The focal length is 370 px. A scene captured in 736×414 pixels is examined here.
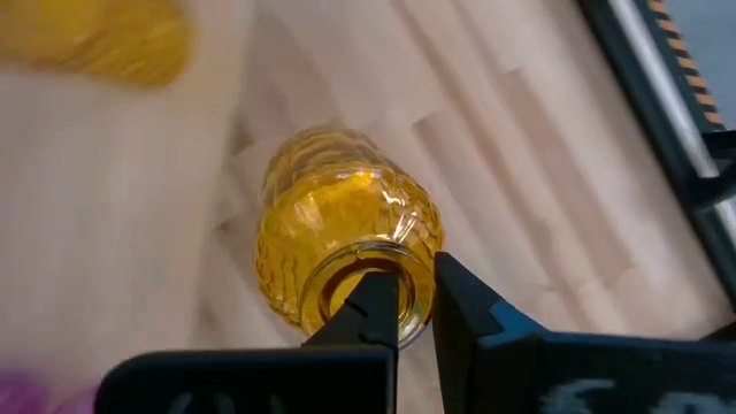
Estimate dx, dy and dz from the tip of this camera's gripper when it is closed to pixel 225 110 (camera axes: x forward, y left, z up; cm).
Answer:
(10.6, 9.7, 7.4)

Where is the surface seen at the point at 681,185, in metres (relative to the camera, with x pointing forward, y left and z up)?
(0.345, -0.285, 0.020)

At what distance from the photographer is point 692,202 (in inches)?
13.40

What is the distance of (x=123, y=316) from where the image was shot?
230mm

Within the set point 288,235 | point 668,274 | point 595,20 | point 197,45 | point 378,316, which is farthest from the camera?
point 668,274

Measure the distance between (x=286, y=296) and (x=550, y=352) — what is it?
82mm

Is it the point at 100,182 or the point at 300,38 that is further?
the point at 300,38

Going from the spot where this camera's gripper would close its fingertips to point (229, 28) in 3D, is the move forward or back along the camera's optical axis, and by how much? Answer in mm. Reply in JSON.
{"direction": "forward", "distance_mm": 101}

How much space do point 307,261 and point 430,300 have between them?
0.037 m

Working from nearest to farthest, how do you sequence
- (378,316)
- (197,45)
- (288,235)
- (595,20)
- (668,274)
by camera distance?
(378,316) < (288,235) < (197,45) < (595,20) < (668,274)

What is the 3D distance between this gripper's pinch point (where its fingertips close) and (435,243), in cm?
1.1

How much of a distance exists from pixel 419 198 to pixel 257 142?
28.6cm

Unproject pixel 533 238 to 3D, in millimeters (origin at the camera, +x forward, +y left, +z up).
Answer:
(365, -154, -31)

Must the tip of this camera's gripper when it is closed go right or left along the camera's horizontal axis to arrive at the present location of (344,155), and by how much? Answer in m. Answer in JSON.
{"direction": "left", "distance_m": 0.021}

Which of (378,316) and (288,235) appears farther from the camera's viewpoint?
(288,235)

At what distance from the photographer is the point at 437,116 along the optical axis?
355mm

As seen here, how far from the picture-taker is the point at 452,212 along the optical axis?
0.364 meters

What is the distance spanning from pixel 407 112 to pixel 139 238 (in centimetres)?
24.3

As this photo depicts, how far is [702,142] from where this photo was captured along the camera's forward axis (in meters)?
0.345

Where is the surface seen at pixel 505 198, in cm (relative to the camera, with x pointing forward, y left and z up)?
(36.2, -12.5, 0.9)

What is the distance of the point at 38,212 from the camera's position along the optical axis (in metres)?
0.225

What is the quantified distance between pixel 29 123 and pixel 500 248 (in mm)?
371

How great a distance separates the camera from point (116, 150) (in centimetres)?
21.9

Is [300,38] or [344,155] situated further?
[300,38]

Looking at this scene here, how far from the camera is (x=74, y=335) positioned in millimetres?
232

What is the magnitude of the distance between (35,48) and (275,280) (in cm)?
22.7

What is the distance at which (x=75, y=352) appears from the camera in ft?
0.765
